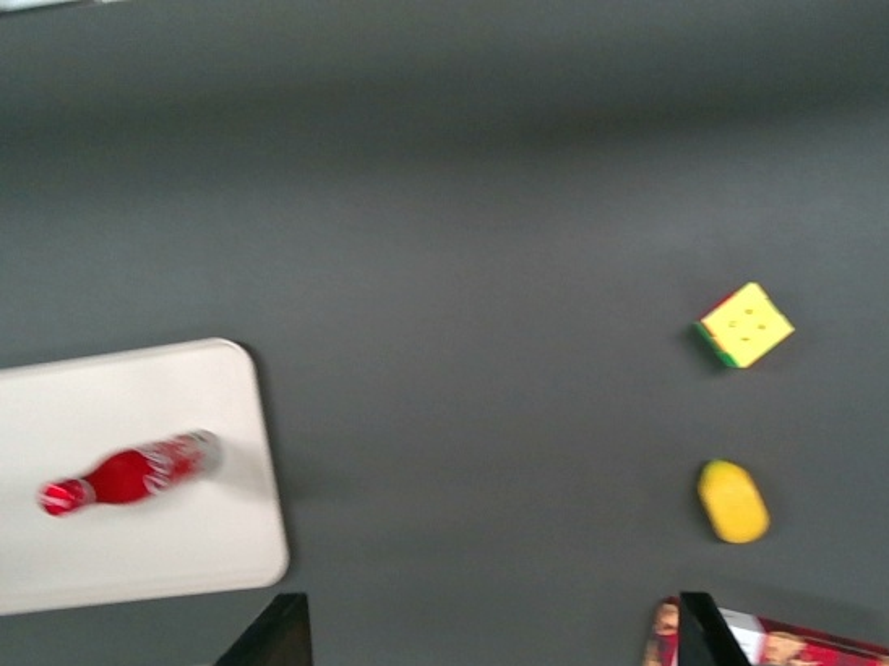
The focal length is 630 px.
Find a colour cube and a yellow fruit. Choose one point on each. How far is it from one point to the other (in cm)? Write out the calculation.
Colour cube: at (747, 326), depth ≈ 57.7 cm
Yellow fruit: at (734, 501), depth ≈ 57.4 cm
Gap across the image ≈ 16.2 cm
Depth gap = 57.7 − 57.4 = 0.3 cm
Distance = √(gap across the image² + depth gap²) = √(16.2² + 0.3²) = 16.2 cm
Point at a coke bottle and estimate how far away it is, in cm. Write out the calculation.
Pixel: (127, 475)
Opposite edges: (122, 451), (138, 501)
Size in pixels = √((138 − 122)² + (501 − 451)²) = 52 px
Real size ≈ 4.4 cm
Distance from the camera = focal length × real size / size in pixels = 630 × 4.4 / 52 = 53.3 cm
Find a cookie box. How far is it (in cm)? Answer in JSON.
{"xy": [811, 661], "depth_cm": 58.9}
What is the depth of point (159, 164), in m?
0.640
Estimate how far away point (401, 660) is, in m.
0.657
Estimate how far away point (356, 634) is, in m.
0.659
